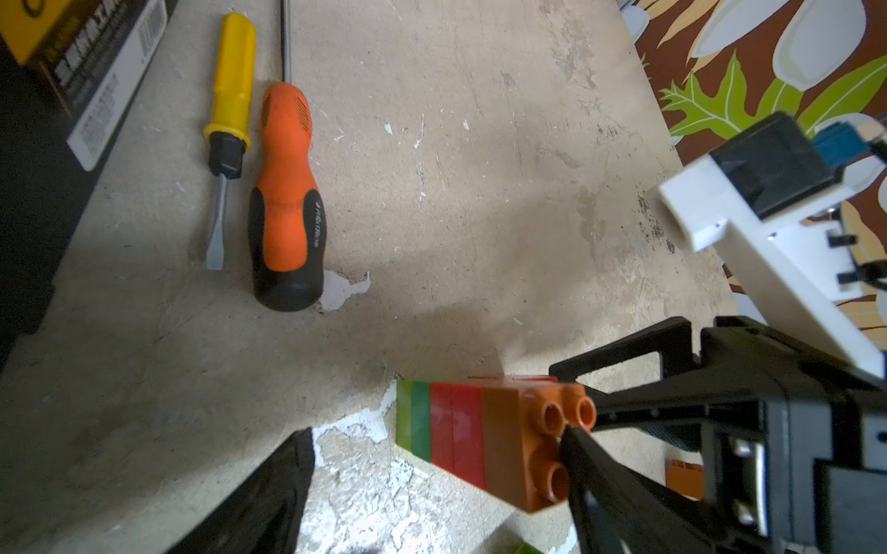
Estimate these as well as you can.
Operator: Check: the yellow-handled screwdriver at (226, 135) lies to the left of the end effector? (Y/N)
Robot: Y.
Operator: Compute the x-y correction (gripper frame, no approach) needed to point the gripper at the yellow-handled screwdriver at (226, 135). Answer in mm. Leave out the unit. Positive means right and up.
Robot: [-99, 76]
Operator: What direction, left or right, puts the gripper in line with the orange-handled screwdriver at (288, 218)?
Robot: left
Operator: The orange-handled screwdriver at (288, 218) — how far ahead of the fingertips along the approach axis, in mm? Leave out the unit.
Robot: 66
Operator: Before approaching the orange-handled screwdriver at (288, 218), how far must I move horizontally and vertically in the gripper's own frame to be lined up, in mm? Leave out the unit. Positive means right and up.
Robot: [-65, 47]
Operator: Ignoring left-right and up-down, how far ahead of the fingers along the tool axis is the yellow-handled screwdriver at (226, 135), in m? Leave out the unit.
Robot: 0.093
